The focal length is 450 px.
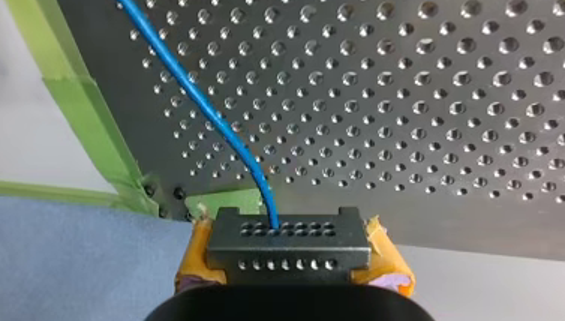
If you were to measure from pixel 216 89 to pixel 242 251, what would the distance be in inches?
7.96

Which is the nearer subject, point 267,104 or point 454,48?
point 454,48

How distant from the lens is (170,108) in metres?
0.317

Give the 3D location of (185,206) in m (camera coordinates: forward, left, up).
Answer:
(0.394, 0.086, -0.040)

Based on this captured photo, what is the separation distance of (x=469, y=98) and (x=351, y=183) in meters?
0.104

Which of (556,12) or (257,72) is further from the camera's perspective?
(257,72)

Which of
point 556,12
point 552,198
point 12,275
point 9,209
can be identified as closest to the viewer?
point 556,12

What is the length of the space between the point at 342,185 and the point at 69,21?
0.691ft

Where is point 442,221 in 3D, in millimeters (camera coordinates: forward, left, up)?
(331, -118, -45)

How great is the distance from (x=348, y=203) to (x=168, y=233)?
0.215 meters

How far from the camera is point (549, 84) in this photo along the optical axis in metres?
0.238

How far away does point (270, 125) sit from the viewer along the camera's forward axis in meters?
0.305

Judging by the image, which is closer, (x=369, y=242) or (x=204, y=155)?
(x=369, y=242)

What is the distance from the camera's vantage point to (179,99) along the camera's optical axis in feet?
1.030

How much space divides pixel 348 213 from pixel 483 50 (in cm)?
15.2

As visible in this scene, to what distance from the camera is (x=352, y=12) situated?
238 mm

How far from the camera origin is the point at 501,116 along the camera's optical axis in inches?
10.16

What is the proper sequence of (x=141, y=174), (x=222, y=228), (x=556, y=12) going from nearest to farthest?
(x=222, y=228) → (x=556, y=12) → (x=141, y=174)

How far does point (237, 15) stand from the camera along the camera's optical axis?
25.5 centimetres

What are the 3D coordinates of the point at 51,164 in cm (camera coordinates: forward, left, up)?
(41.0, 20.9, -0.3)

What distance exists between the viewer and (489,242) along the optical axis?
0.335 meters

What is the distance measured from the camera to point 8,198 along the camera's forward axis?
47.8 centimetres

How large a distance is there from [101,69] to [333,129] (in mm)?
161
